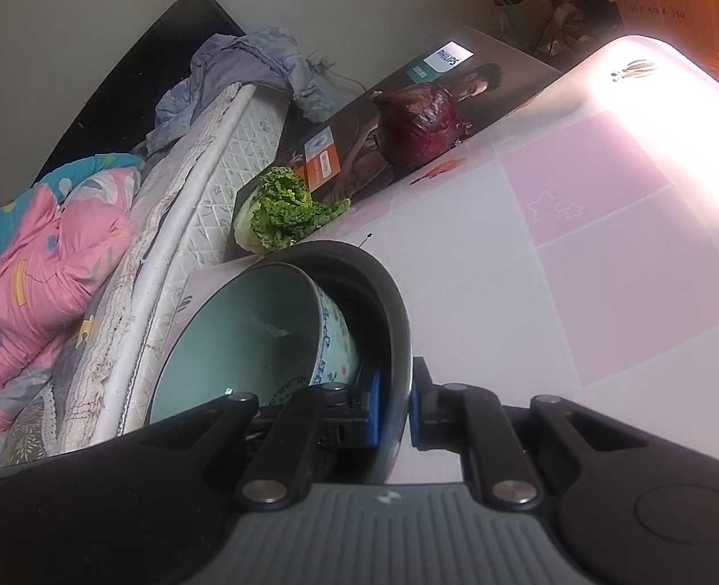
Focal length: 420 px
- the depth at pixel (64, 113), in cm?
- From the lens, pixel (64, 113) is about 158.9 cm away.
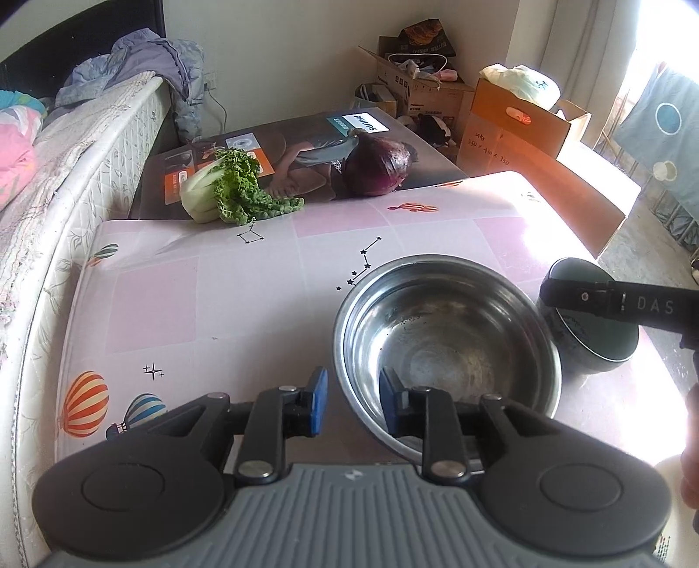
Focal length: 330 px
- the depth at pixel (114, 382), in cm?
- From the lens, pixel (114, 382) is about 21.7 cm away.
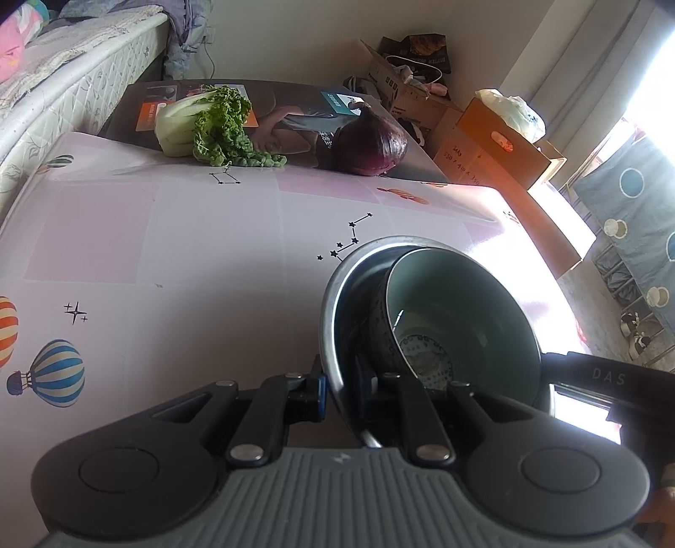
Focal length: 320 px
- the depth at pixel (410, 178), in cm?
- From the lens, pixel (410, 178) is about 45.7 cm away.
